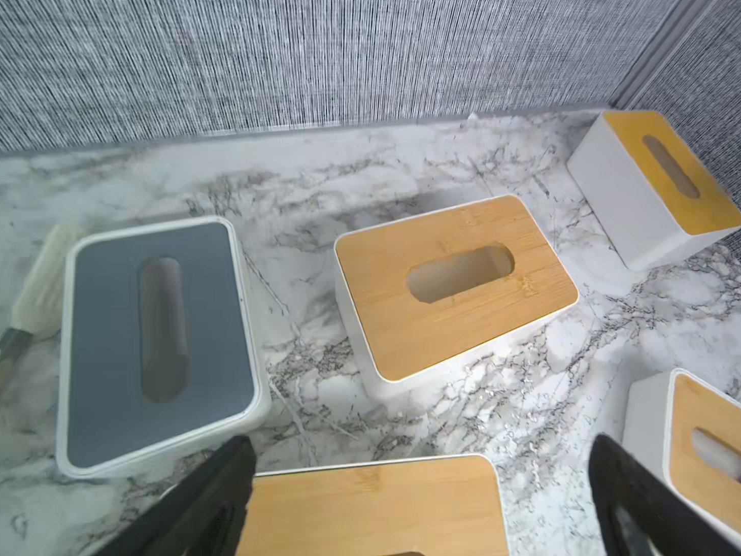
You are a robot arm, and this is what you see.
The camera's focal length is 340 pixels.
Query: If the camera had to dodge the lid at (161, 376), which way should it dodge, left or right?
Result: Right
Query: Turning the image 90 degrees clockwise, in which half would the lid land, top or bottom?
Result: Top
